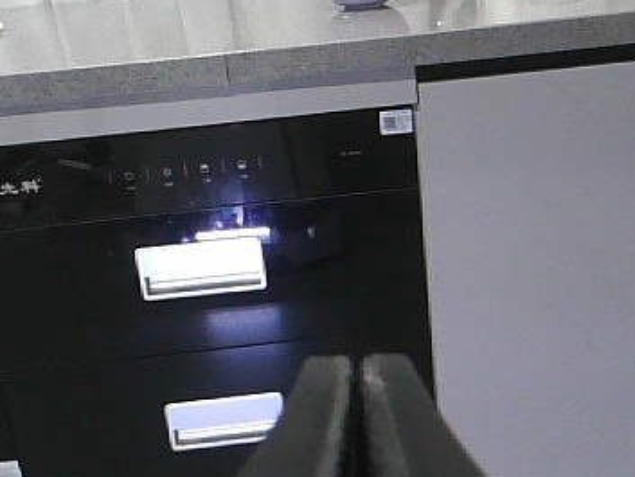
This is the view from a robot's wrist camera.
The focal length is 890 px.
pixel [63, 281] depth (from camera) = 1.21 m
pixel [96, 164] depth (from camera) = 1.15 m
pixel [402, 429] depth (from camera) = 0.10 m
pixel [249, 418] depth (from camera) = 1.30 m
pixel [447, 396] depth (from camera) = 1.28 m
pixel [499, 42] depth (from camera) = 1.06 m
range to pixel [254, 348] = 1.25 m
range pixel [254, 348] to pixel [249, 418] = 0.11 m
